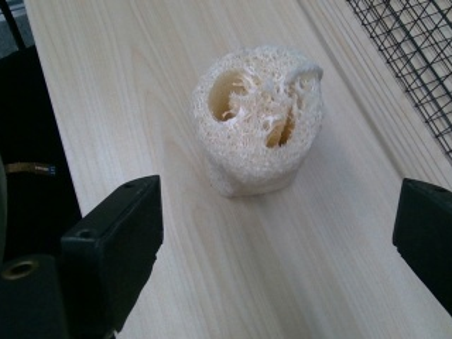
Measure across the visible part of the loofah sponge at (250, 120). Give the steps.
Real size ≈ 5.6 cm
Edge pixels: (195, 123), (321, 118)
Size in the image = √((321 - 195)² + (123 - 118)²) = 126 px
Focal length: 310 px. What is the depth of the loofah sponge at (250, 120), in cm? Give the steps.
Depth = focal length · real size / size in the image = 310 · 5.6 / 126 = 13.8 cm
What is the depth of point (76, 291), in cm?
6.5
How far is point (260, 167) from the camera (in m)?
0.135
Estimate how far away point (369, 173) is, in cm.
20.9
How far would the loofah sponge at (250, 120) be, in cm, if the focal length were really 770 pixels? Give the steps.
Depth = focal length · real size / size in the image = 770 · 5.6 / 126 = 34.2 cm
